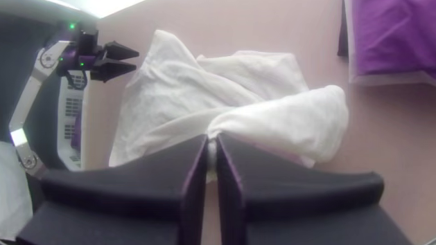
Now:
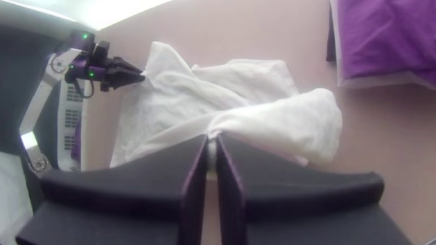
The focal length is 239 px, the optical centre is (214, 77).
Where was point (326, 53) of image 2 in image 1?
[338, 48]
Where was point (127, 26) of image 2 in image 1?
[130, 14]
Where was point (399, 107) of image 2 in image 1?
[409, 107]
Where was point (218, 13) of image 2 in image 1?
[225, 2]
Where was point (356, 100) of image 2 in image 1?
[366, 98]
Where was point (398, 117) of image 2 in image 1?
[408, 117]
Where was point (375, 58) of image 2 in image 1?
[389, 55]
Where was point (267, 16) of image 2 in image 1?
[276, 8]
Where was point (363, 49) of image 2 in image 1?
[378, 45]
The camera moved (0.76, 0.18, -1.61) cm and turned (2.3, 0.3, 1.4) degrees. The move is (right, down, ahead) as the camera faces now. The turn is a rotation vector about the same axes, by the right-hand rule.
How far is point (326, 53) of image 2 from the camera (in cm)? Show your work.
Same point in image 1: (338, 48)
Lens distortion: too large to triangulate
Depth by eye ~ 34.9 cm
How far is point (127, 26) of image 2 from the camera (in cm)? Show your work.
Same point in image 1: (130, 14)
Lens distortion: too large to triangulate
Depth by eye ~ 72.6 cm
